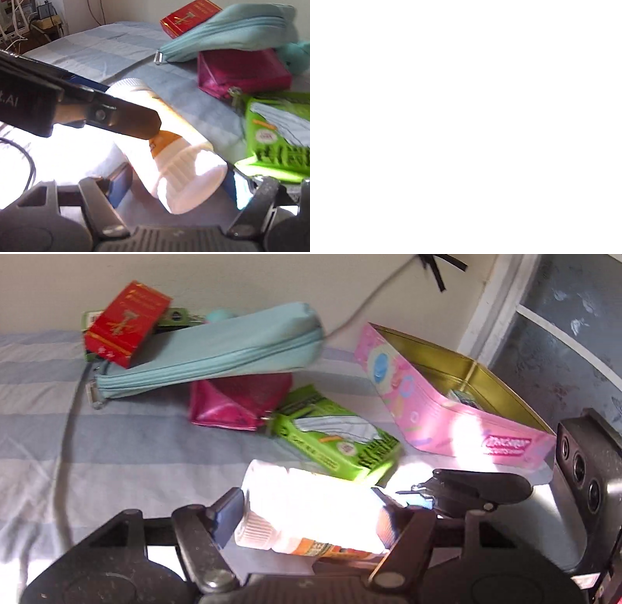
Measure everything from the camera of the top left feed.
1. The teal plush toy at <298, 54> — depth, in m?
0.248 m
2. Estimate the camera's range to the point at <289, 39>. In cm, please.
15.6 cm
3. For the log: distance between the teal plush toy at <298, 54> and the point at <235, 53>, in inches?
4.4 in
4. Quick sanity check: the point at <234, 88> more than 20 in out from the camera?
no
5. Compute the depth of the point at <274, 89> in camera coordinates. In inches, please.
8.3 in
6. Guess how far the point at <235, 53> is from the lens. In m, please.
0.233 m
